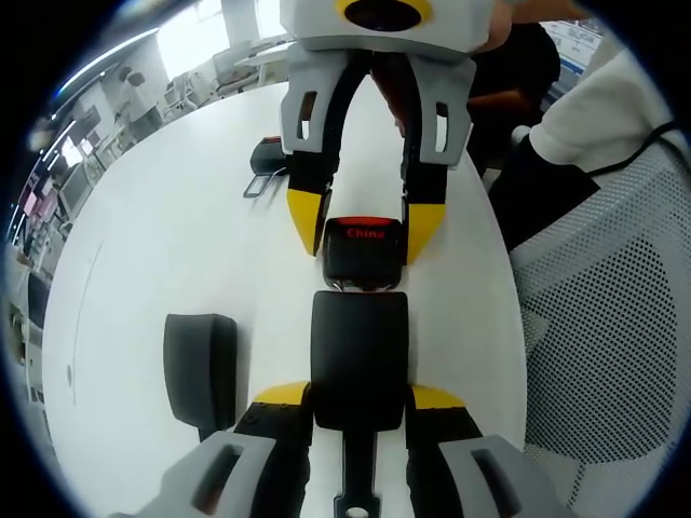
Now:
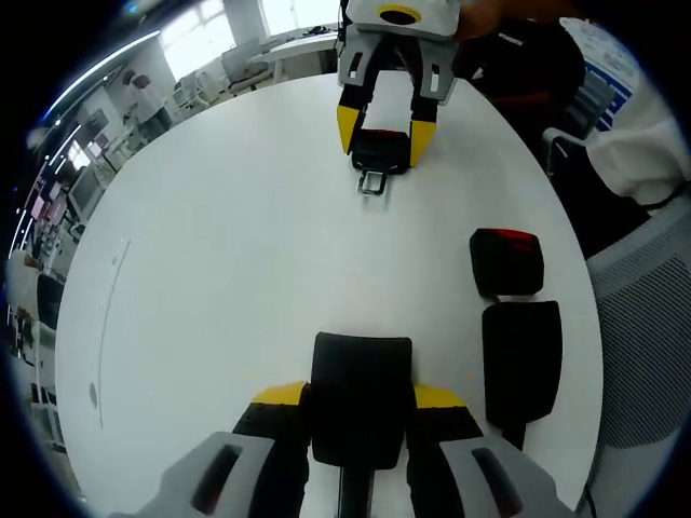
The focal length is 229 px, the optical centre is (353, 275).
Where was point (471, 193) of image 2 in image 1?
[360, 185]
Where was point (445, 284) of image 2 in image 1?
[297, 275]
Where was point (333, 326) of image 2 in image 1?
[202, 308]
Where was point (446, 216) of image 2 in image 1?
hidden
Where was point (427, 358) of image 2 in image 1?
[266, 345]
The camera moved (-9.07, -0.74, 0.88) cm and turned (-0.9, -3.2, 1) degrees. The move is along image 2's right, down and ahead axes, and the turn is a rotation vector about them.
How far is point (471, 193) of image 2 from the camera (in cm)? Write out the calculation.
Same point in image 1: (360, 185)
Lens distortion: too large to triangulate
Estimated depth ≈ 17.7 cm
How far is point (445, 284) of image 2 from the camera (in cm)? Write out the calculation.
Same point in image 1: (297, 275)
Lens distortion: small
Corrected for the turn = (297, 275) rotated by (0.9, 3.2, -1) degrees = (310, 272)
Shift in x = 310 − 445 = -135 px
Pixels from centre = 310 − 353 = -43 px
Depth = (focal length × move right − pixels from centre × move ahead) / shift = (229 × (-9.07) − (-43) × 0.88) / (-135) = (-2077.03 − (-37.84)) / (-135) = -2039.19 / (-135) = 15.1 cm
